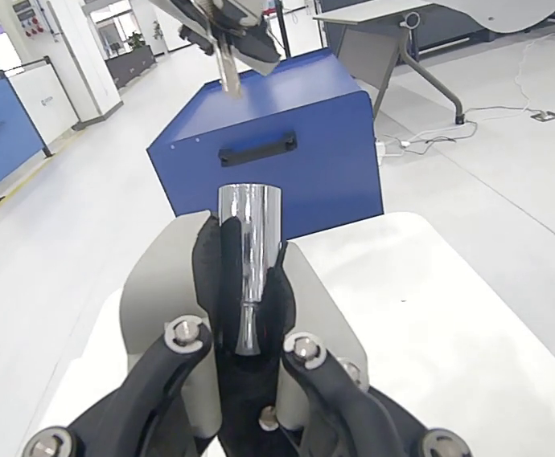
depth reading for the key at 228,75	0.14 m
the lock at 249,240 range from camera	0.12 m
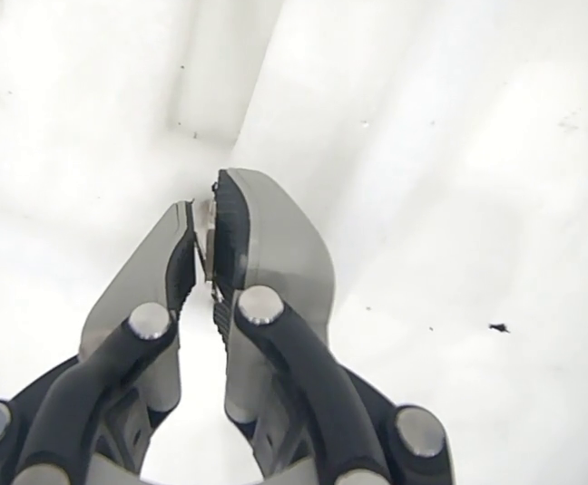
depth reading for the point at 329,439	0.07 m
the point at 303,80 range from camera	0.12 m
